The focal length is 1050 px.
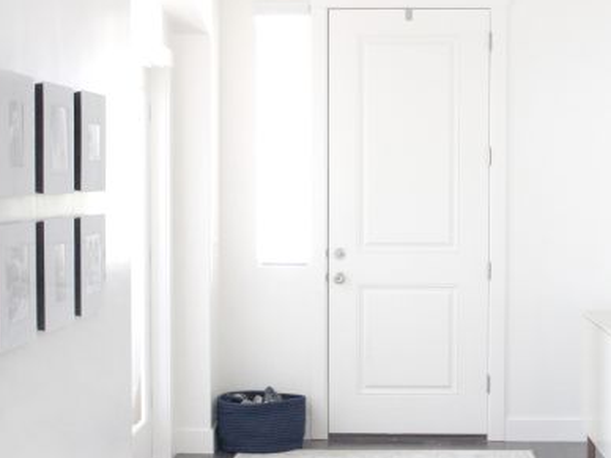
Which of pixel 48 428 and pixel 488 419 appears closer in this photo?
pixel 48 428

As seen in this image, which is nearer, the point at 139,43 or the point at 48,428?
the point at 48,428

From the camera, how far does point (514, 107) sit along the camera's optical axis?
536 cm

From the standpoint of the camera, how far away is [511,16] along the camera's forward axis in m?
5.33

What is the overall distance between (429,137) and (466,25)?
1.98 feet

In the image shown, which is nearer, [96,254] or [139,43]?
[96,254]

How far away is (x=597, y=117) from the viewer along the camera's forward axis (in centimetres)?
533

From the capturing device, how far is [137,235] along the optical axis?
15.6 feet

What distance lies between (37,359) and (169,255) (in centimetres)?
235

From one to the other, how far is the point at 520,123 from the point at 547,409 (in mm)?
1495

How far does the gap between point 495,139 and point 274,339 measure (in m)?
1.54

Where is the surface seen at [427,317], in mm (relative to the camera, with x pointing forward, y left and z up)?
(5431, -635, -459)

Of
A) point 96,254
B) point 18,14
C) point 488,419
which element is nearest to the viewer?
point 18,14

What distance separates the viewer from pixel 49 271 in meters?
2.71

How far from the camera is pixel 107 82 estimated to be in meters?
3.33

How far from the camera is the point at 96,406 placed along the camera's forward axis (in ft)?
10.5

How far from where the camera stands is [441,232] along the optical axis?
541cm

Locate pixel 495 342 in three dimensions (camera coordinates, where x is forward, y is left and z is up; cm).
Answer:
(540, -98, -59)

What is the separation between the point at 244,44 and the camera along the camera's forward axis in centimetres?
543

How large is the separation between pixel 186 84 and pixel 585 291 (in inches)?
89.9

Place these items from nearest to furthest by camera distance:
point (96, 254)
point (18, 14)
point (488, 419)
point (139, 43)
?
point (18, 14), point (96, 254), point (139, 43), point (488, 419)

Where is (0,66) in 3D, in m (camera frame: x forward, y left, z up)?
(2.41, 0.69, 0.37)

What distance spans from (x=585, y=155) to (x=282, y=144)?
1565 mm
